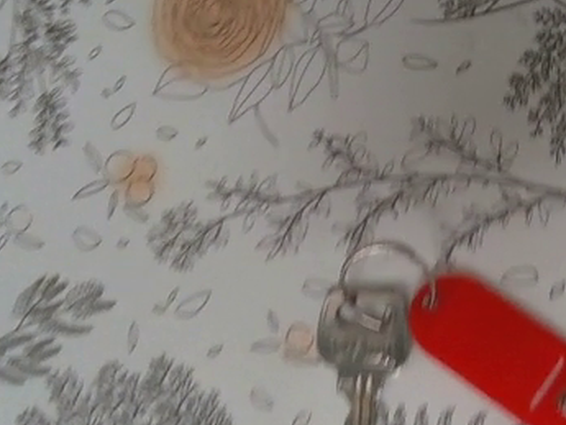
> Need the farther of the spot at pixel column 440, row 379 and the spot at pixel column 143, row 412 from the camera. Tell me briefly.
Probably the spot at pixel column 143, row 412.
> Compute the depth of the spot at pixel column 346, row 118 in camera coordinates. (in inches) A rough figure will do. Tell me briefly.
Around 7 inches.
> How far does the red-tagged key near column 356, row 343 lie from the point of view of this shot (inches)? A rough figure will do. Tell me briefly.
6 inches or so.
